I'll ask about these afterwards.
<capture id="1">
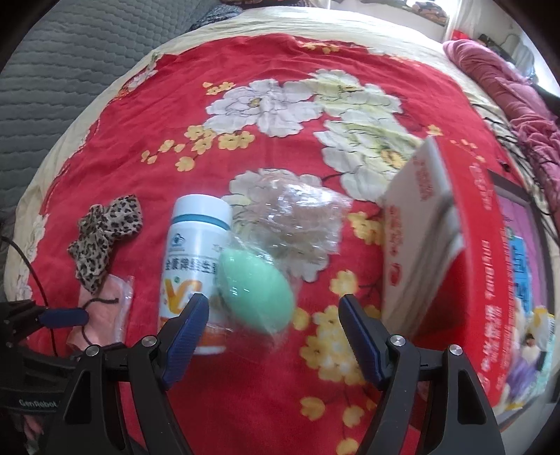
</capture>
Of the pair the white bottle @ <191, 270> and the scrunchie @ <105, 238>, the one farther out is the scrunchie.
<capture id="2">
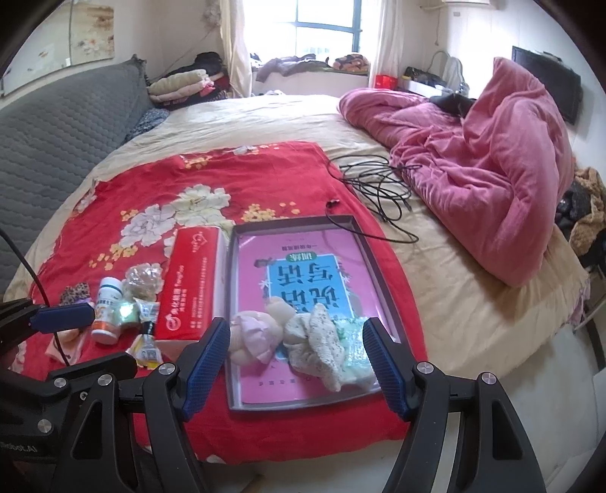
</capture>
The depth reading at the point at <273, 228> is 42 cm.
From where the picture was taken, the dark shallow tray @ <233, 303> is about 33 cm away.
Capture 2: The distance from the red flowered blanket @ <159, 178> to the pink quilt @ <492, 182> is 85 cm.
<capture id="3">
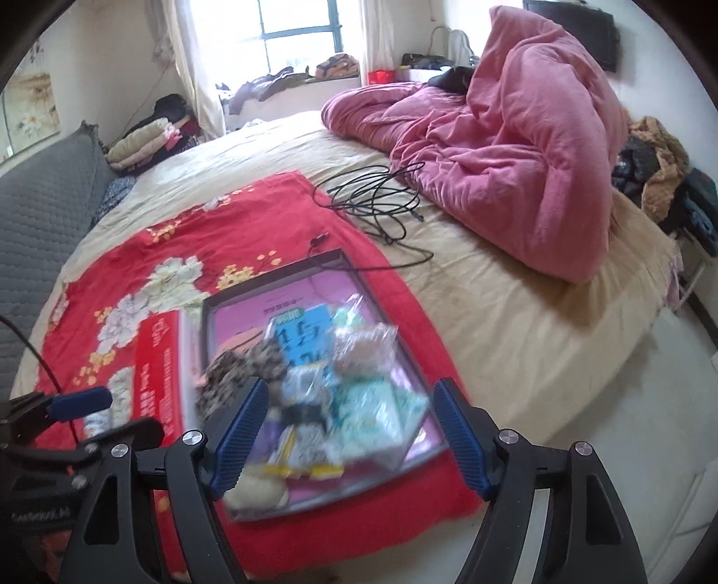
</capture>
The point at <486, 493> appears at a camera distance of 6 cm.
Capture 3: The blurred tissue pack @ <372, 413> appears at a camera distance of 22 cm.
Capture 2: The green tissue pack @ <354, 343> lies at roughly 24 cm from the camera.
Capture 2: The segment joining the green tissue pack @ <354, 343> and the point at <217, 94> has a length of 209 cm.
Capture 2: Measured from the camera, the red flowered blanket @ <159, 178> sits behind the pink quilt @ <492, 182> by 27 cm.
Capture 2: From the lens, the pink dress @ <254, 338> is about 25 cm away.
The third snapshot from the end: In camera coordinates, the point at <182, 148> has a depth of 22 cm.
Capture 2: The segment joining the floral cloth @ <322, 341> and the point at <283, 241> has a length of 23 cm.
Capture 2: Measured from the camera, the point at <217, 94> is 152 cm away.
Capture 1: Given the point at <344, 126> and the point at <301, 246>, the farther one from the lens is the point at <344, 126>.
